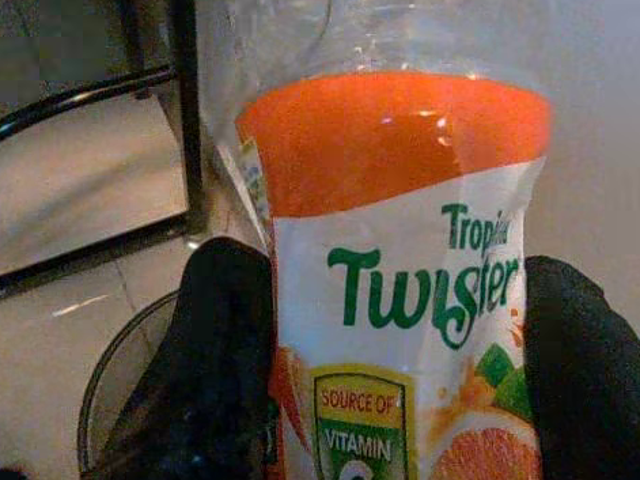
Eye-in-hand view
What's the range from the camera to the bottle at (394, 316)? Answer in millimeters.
65 millimeters
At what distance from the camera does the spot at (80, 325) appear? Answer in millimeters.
756 millimeters
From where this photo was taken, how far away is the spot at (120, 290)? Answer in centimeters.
78.4 centimeters
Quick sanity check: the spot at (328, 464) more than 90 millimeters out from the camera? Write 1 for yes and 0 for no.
0
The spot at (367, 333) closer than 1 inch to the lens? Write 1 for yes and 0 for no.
0
